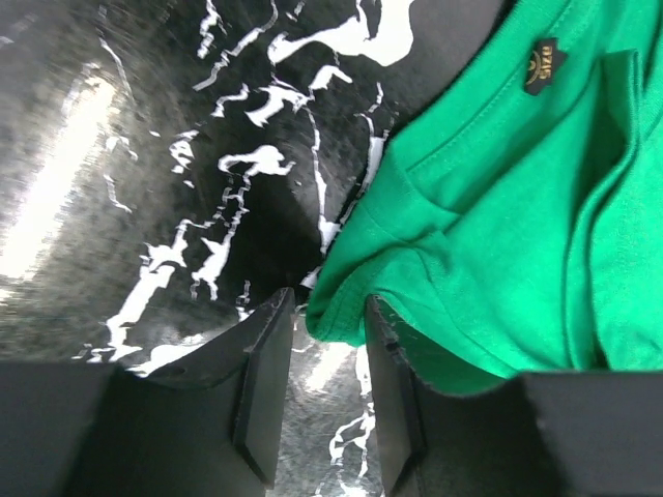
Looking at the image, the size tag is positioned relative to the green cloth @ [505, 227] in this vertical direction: up.
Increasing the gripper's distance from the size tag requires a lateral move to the left.
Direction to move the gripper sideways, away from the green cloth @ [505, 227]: left.
